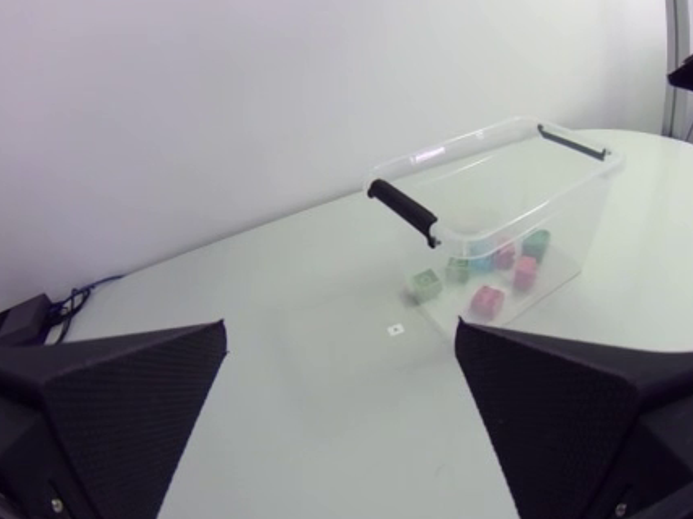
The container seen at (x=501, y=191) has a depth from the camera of 19.6 inches.
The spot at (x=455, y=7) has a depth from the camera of 23.3 inches.
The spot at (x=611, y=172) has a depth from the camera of 12.6 inches.
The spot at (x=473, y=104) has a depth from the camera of 28.7 inches.
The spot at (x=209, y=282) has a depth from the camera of 24.3 inches.
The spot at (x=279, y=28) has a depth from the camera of 21.2 inches.
